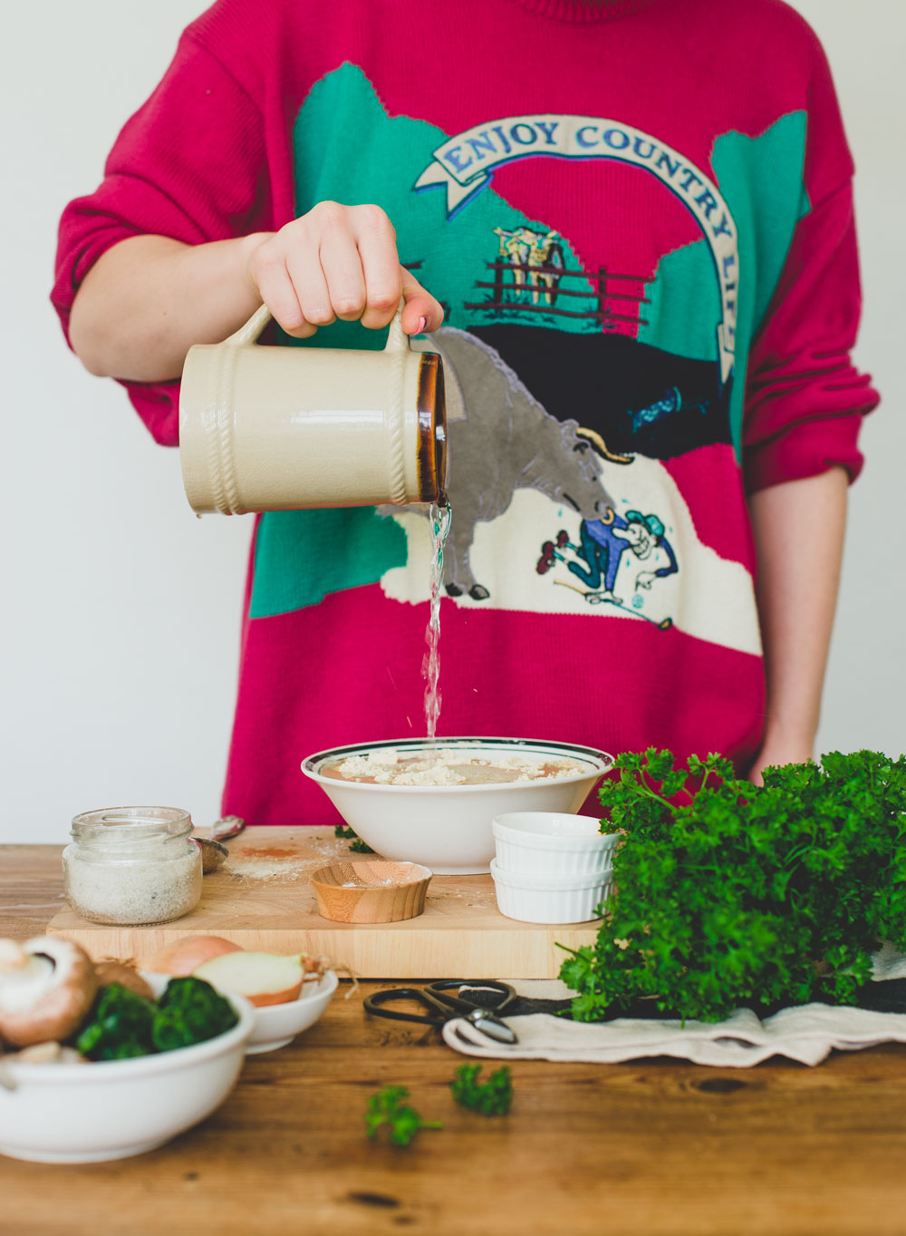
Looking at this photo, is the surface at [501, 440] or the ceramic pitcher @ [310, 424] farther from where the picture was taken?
the surface at [501, 440]

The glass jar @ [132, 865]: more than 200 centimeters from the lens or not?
no

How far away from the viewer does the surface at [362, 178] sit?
133.8 centimeters

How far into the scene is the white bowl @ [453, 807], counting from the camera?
110.4 centimeters

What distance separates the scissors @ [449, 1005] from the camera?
94.4 centimeters

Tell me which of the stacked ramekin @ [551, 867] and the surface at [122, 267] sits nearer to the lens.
the stacked ramekin @ [551, 867]

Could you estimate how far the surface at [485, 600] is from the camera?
135.0 centimeters

